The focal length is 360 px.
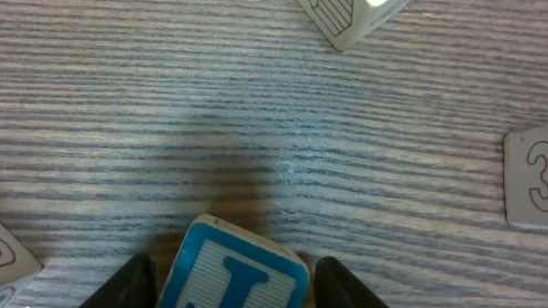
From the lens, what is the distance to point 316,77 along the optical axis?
0.114 meters

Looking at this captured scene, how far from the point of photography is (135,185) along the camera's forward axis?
10.4cm

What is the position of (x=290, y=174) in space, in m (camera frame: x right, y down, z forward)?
(0.005, 0.006, 0.110)

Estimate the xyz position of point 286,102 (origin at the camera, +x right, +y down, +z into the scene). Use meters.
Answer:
(0.004, -0.016, 0.112)

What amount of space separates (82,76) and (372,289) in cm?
10.8

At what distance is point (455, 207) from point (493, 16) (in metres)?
0.065

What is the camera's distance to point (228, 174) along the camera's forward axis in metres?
0.108

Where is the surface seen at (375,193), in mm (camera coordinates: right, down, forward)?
(30, 12, 112)

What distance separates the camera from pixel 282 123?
0.111 m

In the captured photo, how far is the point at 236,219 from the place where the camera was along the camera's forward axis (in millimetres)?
107

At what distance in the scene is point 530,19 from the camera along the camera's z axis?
125 millimetres

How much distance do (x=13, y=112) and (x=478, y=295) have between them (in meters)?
0.148

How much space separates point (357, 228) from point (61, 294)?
0.285ft

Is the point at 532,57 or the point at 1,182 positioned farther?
the point at 532,57

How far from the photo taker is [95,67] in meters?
0.106

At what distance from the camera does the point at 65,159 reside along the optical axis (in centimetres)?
10.2

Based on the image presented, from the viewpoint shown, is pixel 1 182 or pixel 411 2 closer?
pixel 1 182

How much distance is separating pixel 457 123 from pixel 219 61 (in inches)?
3.02

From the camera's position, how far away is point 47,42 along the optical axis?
4.15 inches

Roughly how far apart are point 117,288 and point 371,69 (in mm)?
94
